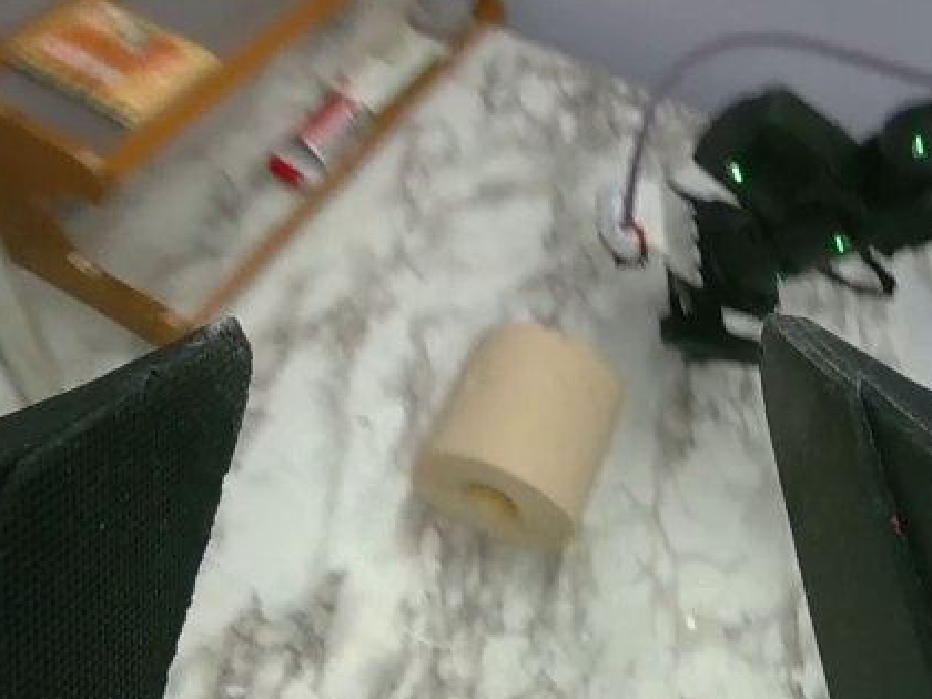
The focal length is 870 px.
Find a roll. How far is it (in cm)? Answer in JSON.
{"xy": [518, 444], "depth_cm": 52.8}
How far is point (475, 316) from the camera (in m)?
0.70
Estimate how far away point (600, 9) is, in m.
0.91
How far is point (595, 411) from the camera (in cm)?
56.9
